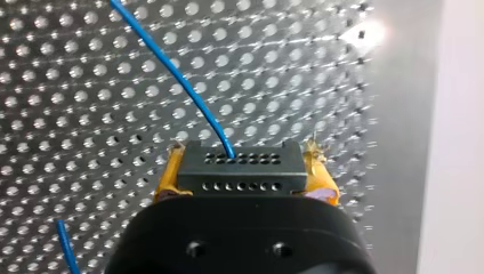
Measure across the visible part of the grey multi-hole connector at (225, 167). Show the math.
Physical span ≈ 4.5 cm
Endpoints: (180, 167), (304, 167)
Apparent span = 304 - 180 = 124 px
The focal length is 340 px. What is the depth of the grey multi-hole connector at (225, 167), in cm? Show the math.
Distance = focal length * physical span / apparent span = 340 * 4.5 / 124 = 12.3 cm
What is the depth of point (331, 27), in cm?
26.6
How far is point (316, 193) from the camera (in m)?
0.127
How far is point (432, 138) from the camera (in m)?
0.304
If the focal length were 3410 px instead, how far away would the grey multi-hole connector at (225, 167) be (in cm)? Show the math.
Distance = focal length * physical span / apparent span = 3410 * 4.5 / 124 = 123.8 cm
